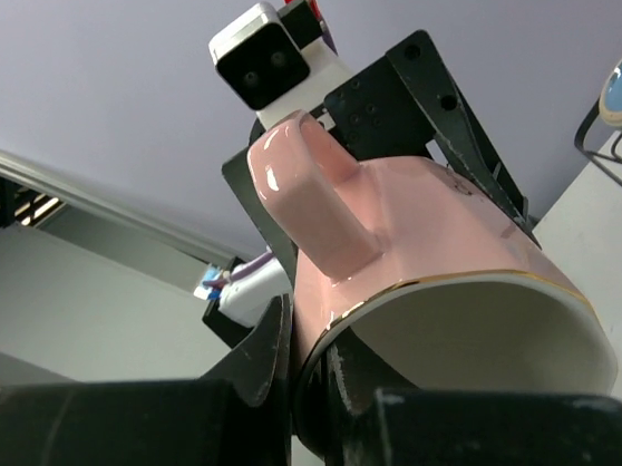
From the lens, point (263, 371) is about 3.4 inches away.
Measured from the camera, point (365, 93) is 9.0 inches away.
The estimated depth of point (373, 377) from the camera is 3.2 inches.
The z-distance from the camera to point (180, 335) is 101.1 inches.
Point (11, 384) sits 91.7 inches from the camera.
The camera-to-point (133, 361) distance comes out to 93.2 inches.
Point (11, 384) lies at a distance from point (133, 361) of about 26.1 inches.
